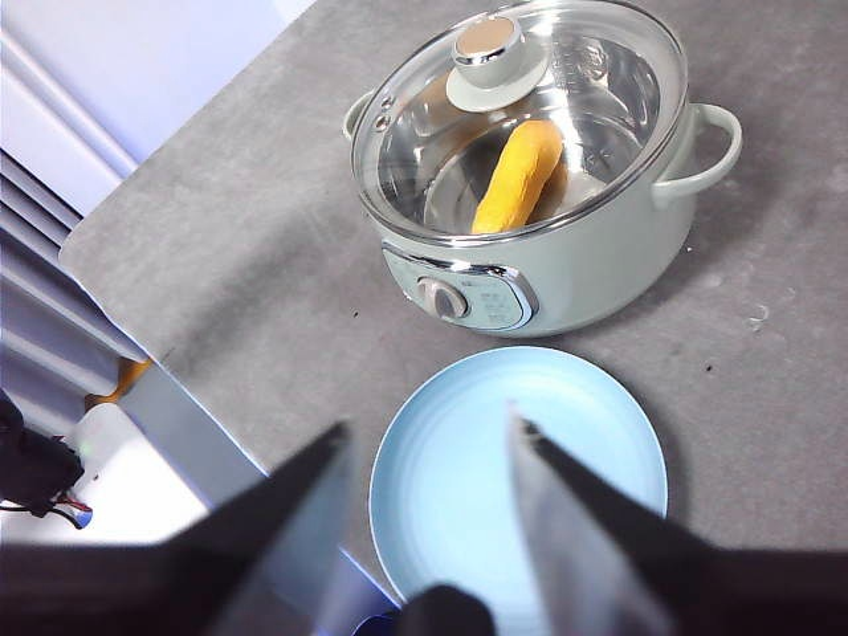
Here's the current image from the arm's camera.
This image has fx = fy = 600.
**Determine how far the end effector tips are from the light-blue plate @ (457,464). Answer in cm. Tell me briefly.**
About 31.5 centimeters from the light-blue plate @ (457,464).

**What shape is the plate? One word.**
Round

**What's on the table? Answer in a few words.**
A lidded pot with a yellow item inside, and a plate

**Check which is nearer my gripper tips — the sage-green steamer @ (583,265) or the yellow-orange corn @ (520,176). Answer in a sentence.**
My pick is the sage-green steamer.

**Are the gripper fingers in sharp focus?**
No, they're blurry

